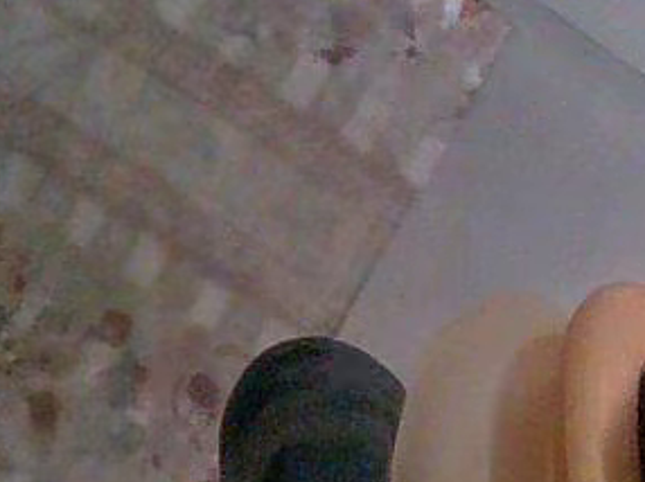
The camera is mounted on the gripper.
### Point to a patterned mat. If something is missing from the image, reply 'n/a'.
<12, 219>

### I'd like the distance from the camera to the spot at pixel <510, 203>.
66.6 cm

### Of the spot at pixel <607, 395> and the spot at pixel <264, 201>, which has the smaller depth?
the spot at pixel <607, 395>

